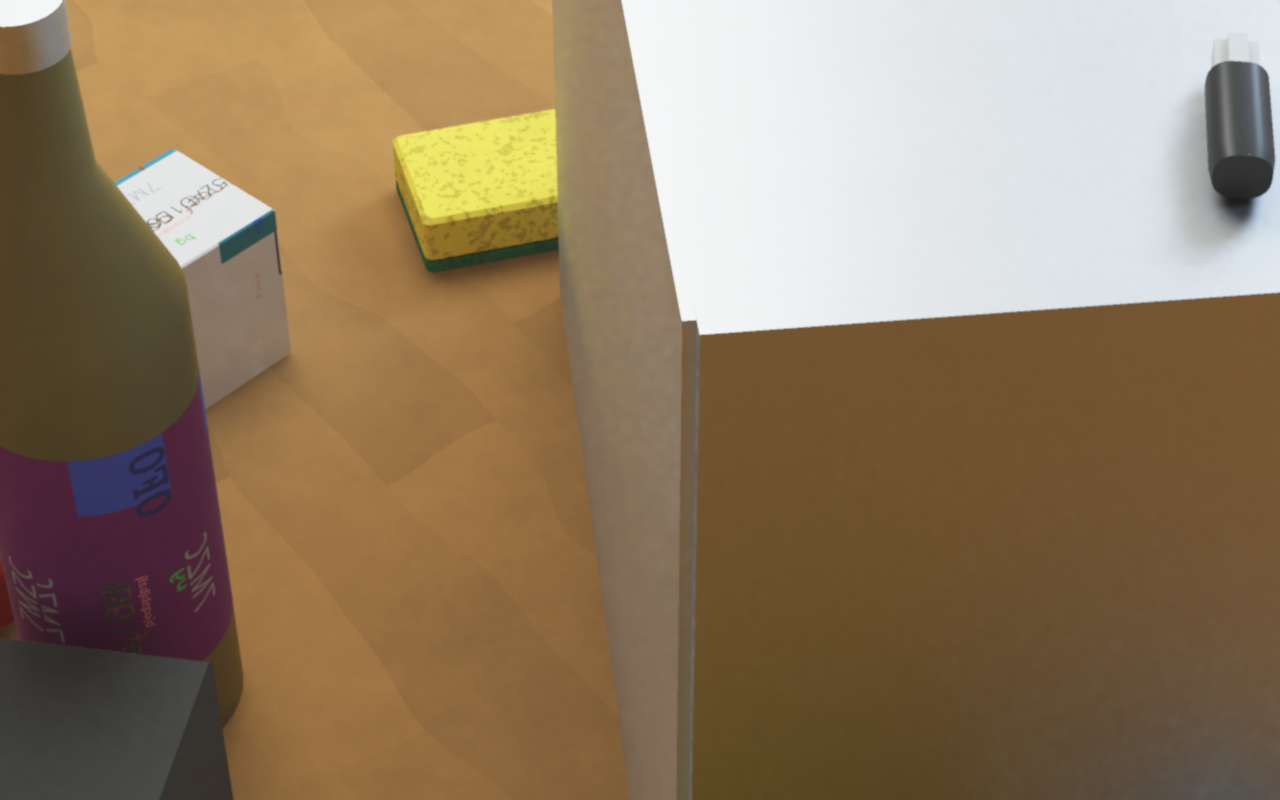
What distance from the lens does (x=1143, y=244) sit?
67.0cm

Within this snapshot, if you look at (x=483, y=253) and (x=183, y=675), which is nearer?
(x=183, y=675)

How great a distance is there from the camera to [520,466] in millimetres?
1090

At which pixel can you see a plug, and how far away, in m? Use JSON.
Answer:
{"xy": [1239, 119], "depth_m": 0.684}

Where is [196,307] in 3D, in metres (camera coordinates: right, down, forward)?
(-0.175, -0.037, 1.081)

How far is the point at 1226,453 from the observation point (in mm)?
690

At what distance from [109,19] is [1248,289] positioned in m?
0.80

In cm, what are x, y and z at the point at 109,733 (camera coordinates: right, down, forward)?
(-16.8, 10.5, 86.5)

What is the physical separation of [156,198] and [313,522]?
14.7cm

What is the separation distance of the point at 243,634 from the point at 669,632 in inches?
12.45

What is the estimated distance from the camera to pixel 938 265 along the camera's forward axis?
2.179 feet

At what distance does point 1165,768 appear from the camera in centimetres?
77.2

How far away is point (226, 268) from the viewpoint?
1.08 meters

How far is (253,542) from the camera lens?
3.473 feet

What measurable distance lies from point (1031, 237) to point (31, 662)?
0.39 m

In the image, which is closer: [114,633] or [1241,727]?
[1241,727]

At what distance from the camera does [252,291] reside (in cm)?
110.3

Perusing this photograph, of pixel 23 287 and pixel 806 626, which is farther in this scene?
pixel 23 287
